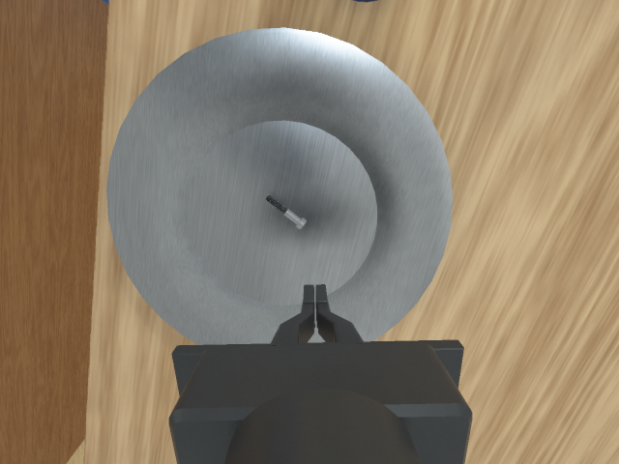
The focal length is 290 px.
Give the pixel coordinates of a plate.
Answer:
[293, 151]

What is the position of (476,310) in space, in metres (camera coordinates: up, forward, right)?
(-0.072, 0.267, 0.153)

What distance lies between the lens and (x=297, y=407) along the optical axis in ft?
0.236

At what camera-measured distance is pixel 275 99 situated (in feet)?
0.679

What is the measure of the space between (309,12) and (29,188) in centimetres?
67.3

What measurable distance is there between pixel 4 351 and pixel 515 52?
955 mm

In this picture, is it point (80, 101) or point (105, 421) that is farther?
point (80, 101)

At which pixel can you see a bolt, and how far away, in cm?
(286, 212), 22.6 cm

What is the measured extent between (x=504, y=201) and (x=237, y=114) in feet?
0.731

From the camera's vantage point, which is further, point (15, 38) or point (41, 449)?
point (41, 449)

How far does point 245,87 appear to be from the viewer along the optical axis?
7.97 inches

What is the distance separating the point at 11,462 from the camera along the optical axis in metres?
0.697

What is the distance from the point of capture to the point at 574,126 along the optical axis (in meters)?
0.225

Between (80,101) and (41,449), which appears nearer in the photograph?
(80,101)

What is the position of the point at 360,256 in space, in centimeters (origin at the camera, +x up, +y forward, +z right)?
(-2.1, 24.6, 4.3)

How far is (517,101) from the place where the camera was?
0.219 metres

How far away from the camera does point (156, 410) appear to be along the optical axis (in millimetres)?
290

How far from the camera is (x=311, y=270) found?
0.248m

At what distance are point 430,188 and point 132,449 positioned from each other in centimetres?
38.8
